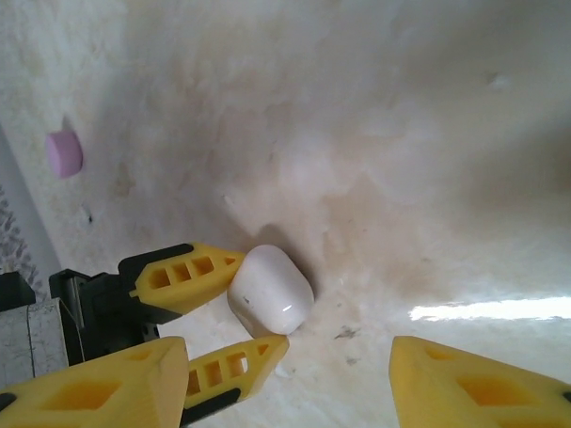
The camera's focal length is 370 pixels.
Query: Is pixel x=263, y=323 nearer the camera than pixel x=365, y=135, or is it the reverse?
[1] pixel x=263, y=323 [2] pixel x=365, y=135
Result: [2]
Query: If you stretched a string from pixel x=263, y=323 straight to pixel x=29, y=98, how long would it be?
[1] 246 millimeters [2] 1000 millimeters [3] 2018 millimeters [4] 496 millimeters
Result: [4]
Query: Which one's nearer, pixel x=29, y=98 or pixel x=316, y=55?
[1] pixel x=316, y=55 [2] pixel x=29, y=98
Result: [1]
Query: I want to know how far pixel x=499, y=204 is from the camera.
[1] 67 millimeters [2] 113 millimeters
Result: [2]
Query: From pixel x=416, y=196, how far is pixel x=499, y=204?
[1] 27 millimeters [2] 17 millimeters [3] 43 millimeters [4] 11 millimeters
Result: [1]
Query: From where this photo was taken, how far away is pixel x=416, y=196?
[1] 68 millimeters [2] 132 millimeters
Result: [2]
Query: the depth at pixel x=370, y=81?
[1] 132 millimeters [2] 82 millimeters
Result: [1]
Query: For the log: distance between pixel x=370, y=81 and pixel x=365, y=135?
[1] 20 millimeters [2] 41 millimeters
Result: [1]
